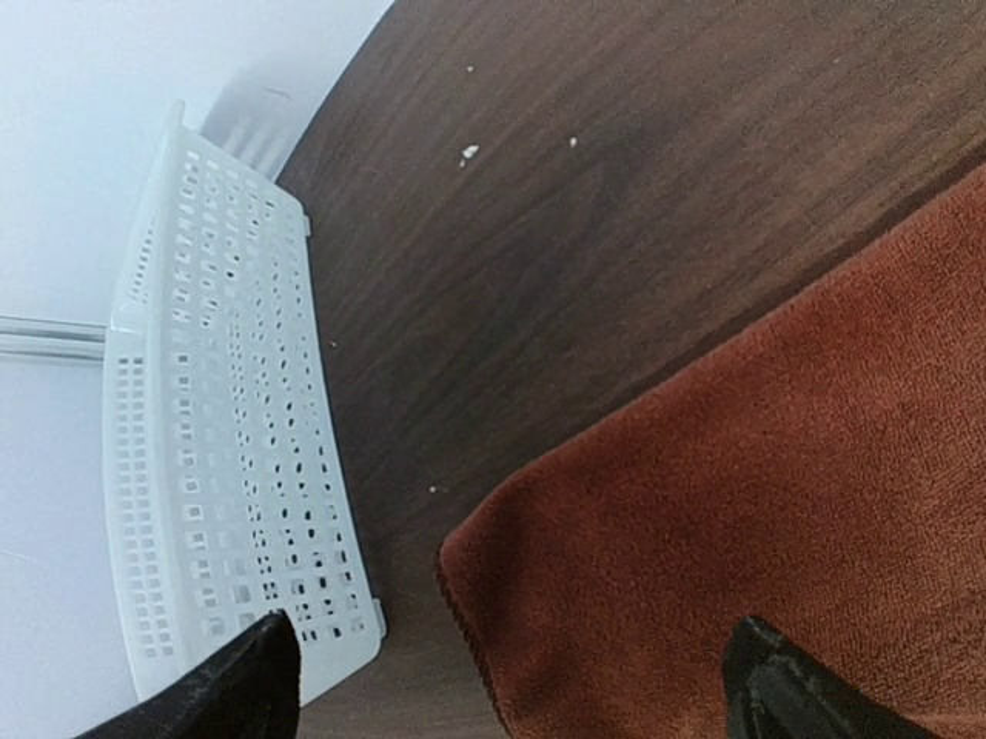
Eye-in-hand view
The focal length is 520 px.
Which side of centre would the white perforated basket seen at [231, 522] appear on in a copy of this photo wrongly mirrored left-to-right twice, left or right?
left
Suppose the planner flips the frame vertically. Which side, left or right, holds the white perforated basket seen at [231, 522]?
left
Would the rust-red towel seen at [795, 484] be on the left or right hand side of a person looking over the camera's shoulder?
right
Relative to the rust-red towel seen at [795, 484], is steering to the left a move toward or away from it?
away from
